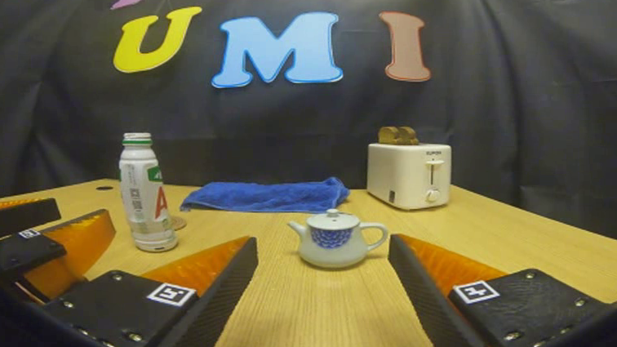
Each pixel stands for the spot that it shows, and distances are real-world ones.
**What distance separates the spot at pixel (450, 145) from the spot at pixel (463, 203)?**
0.280 meters

**What distance separates the spot at pixel (361, 251) from the spot at pixel (467, 146)?**
0.599 meters

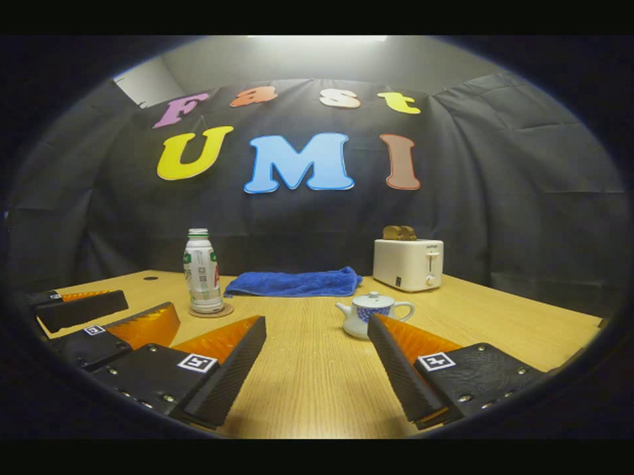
**What distance separates the spot at pixel (410, 304) from the spot at pixel (351, 204)?**
0.474 meters

**What distance separates the spot at pixel (146, 276) from the spot at pixel (451, 367)?**
0.863 meters

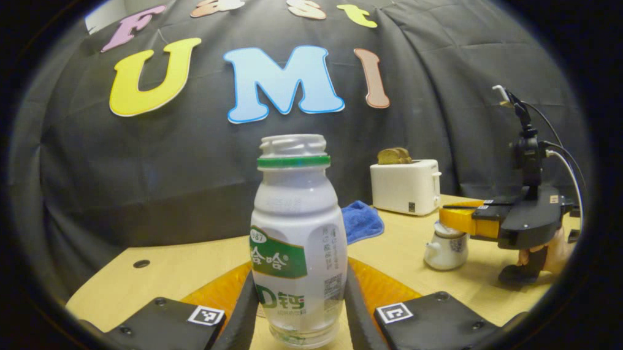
**What distance separates the spot at pixel (381, 96) from the spot at pixel (178, 98)?**
0.748 meters

**What distance separates the spot at pixel (386, 124) from the spot at pixel (357, 72)?**
0.267 meters

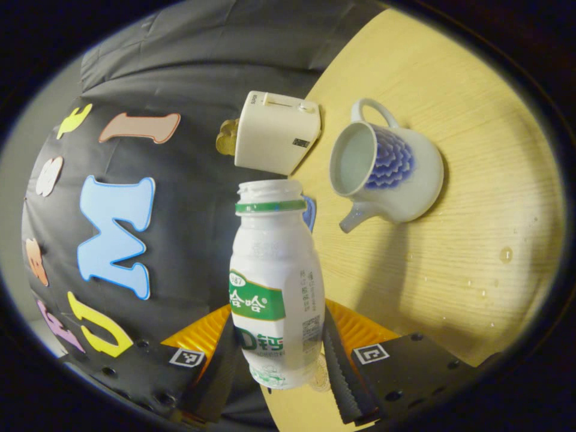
**What distance separates the spot at pixel (156, 287) from the spot at pixel (296, 269)?**
0.531 meters

**What distance separates the spot at pixel (205, 145) from the spot at pixel (257, 107)?**
0.268 meters

